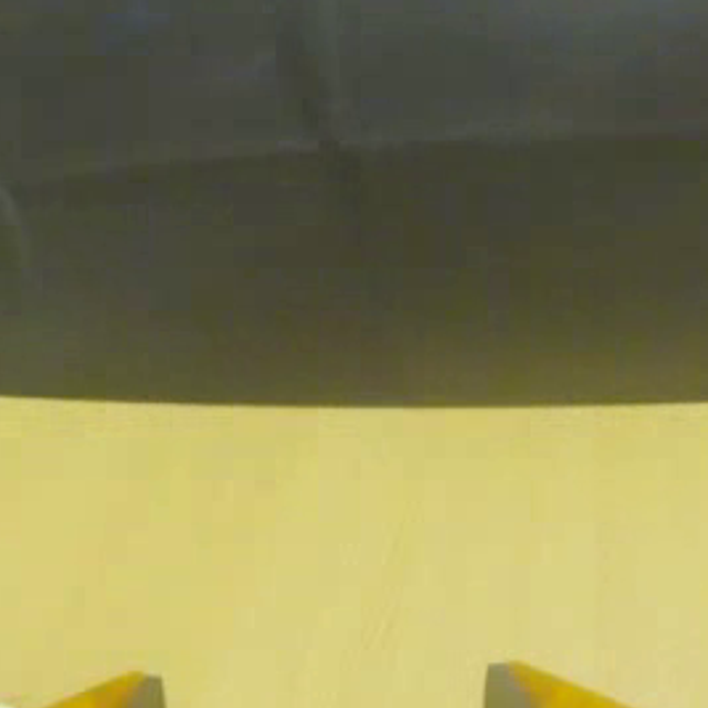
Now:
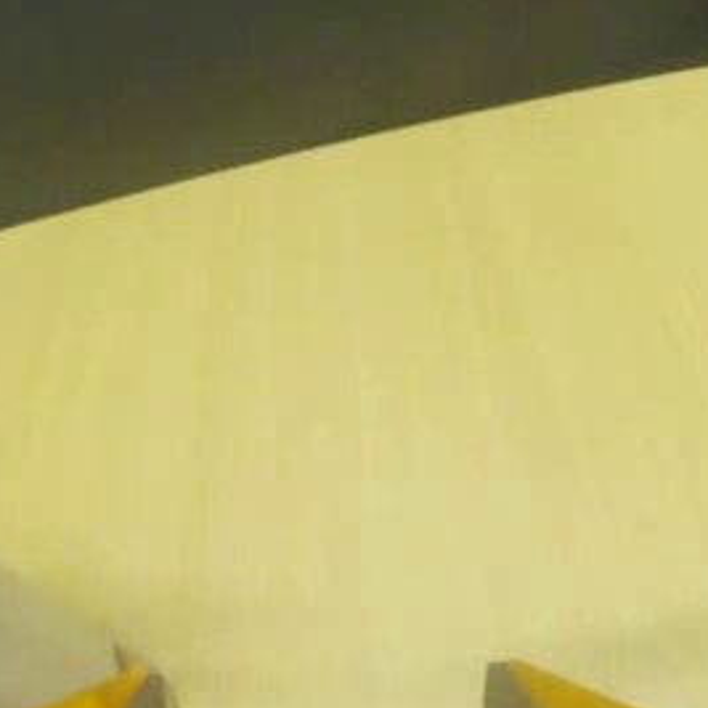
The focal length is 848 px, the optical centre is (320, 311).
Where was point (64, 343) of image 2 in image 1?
[437, 553]
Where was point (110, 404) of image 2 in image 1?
[495, 635]
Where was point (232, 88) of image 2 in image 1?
[640, 317]
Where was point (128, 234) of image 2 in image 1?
[504, 445]
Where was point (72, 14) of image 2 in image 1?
[506, 201]
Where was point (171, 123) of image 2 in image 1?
[565, 336]
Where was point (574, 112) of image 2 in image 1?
out of view
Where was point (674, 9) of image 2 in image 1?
out of view
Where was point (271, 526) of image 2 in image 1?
out of view
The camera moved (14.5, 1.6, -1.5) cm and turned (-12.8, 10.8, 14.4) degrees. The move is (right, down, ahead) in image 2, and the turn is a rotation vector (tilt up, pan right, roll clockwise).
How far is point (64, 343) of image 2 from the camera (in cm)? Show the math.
Same point in image 1: (437, 553)
Lens distortion: too large to triangulate
Estimated depth ≈ 46.6 cm
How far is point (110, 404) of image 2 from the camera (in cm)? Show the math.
Same point in image 1: (495, 635)
Lens distortion: too large to triangulate
Estimated depth ≈ 41.7 cm
